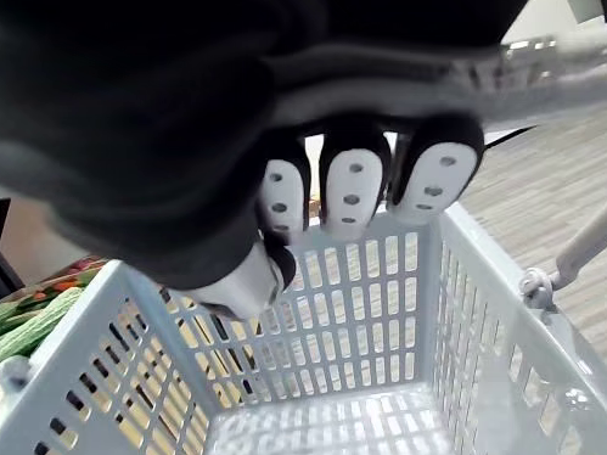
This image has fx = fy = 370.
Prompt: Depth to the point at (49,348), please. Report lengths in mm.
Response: 198 mm.

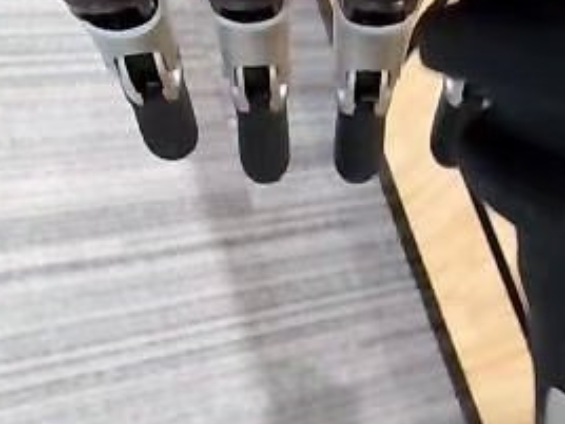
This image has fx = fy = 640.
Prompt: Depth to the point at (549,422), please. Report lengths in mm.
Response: 78 mm.

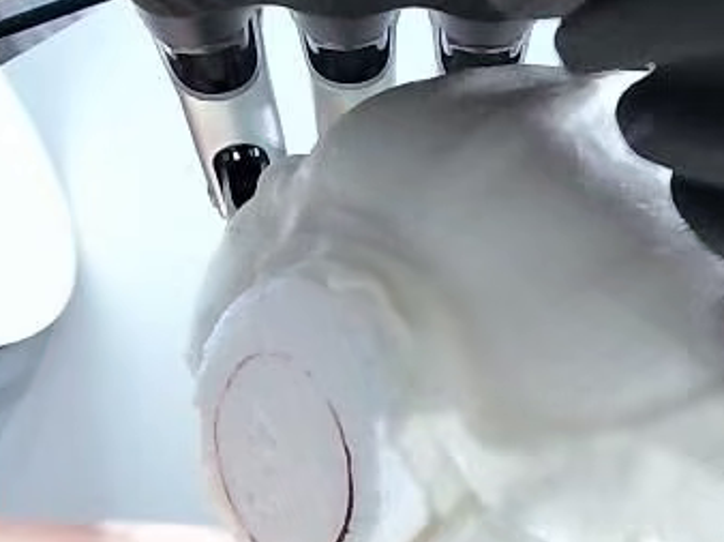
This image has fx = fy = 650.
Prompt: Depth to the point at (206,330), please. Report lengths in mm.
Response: 123 mm.

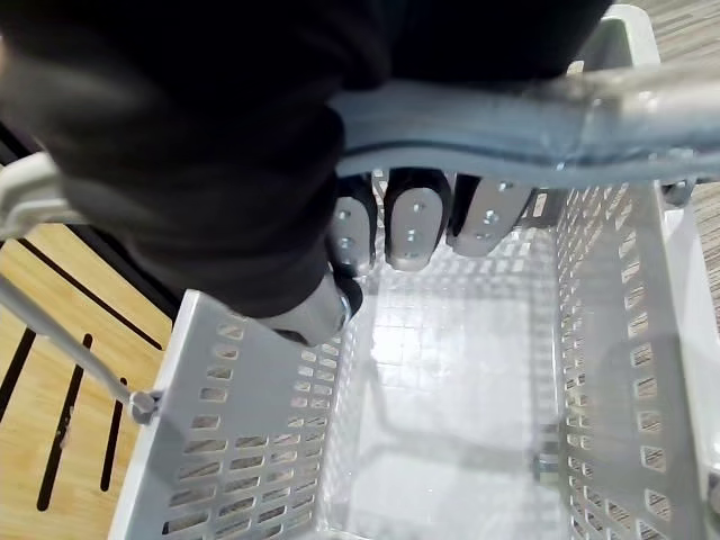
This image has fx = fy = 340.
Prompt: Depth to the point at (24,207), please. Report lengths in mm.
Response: 71 mm.

